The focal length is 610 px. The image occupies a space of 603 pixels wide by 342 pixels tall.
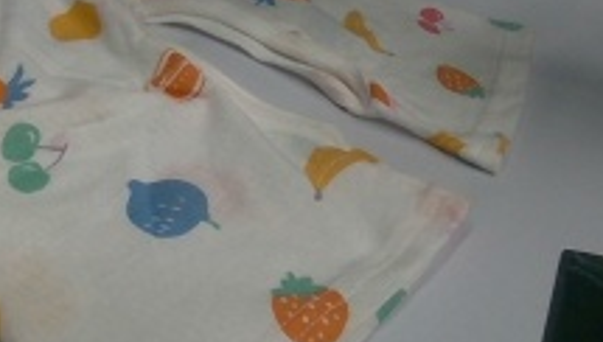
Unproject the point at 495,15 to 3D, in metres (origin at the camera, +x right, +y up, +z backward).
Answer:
(0.114, 0.093, -0.408)

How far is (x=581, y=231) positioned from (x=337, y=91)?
0.369 ft

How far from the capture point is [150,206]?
0.660 feet

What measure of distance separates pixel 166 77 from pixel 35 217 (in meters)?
0.088

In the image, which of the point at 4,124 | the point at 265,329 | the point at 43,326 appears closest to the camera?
the point at 43,326

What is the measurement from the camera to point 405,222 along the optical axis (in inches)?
8.86

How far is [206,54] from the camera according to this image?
0.948 feet

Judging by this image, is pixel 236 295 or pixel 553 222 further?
pixel 553 222

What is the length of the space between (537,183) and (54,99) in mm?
201

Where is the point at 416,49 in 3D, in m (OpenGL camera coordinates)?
(0.058, 0.063, -0.346)

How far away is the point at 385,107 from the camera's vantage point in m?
0.278

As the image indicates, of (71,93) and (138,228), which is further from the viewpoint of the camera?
(71,93)

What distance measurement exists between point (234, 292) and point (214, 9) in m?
0.174

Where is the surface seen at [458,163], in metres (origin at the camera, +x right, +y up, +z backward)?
(0.064, 0.002, -0.272)

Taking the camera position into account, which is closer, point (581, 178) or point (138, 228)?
point (138, 228)

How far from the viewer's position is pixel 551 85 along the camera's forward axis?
350 mm

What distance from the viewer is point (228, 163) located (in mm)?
227

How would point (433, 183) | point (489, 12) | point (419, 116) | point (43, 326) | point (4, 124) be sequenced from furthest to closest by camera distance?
point (489, 12) → point (419, 116) → point (433, 183) → point (4, 124) → point (43, 326)

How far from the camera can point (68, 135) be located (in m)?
0.214

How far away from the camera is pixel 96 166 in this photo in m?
0.208

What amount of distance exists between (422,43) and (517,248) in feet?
0.487

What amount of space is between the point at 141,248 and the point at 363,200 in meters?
0.085

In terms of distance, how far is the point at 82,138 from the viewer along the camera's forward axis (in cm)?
21.5
